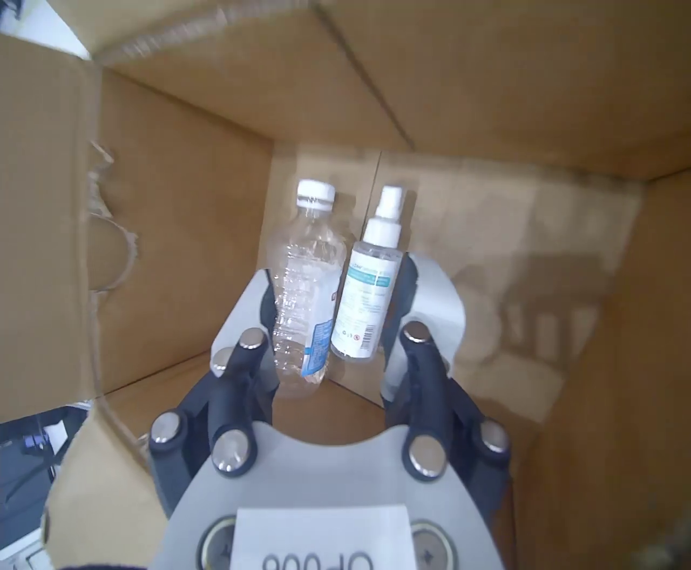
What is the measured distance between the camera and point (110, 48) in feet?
0.38

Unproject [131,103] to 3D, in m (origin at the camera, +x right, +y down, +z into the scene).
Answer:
(-0.124, -0.108, 0.151)

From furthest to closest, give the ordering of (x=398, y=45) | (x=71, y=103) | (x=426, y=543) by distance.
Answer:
(x=71, y=103)
(x=398, y=45)
(x=426, y=543)

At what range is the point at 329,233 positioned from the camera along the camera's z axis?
0.660 feet

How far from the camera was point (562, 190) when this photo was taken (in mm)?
149

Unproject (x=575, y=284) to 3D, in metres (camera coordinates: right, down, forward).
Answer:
(0.153, 0.004, 0.152)

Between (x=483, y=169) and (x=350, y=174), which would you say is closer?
(x=483, y=169)

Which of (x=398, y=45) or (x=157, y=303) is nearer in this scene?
(x=398, y=45)

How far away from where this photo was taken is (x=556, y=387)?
0.535 feet

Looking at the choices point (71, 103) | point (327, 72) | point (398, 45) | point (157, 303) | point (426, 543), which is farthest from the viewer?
point (157, 303)

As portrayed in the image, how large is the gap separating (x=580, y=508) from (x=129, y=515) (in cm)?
23.1

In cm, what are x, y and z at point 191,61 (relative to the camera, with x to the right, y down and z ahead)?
(-6.7, -10.3, 11.6)

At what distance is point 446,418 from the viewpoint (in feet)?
0.21

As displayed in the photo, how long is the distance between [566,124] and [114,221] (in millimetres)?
253

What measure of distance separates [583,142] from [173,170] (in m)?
0.25

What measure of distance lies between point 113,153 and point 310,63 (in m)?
0.14

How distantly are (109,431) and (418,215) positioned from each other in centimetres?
26.0

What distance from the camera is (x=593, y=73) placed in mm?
65

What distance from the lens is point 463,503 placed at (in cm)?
5.0

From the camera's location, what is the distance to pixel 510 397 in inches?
7.01

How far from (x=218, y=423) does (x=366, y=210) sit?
0.19m

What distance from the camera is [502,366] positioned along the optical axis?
0.18 m

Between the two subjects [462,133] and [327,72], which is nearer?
[327,72]
